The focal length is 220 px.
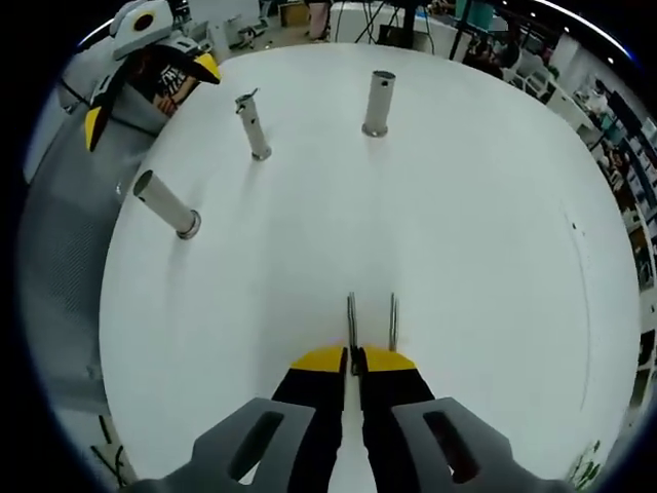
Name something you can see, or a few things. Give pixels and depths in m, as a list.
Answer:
- gripped cotter pin [351,319]: 0.130 m

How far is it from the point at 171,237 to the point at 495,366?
0.278m

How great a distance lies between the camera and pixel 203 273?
136 mm

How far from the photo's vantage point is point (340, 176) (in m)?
0.168

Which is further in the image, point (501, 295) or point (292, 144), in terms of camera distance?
point (292, 144)

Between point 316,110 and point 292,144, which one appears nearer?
point 292,144

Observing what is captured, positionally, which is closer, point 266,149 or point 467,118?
point 266,149

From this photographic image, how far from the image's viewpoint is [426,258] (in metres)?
0.145

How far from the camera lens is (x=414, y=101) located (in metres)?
0.222

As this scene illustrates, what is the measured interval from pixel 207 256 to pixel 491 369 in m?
0.227

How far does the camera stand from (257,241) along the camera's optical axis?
146 millimetres

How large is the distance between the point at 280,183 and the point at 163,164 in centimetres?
16.8

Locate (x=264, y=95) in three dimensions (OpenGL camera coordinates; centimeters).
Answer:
(-10.2, 20.8, -22.1)

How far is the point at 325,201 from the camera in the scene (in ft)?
0.521

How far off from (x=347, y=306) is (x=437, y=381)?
3.15 inches

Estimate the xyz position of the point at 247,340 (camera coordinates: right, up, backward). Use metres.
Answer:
(-0.060, -0.056, -0.122)

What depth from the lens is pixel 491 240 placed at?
6.01 inches

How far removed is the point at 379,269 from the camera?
142 mm
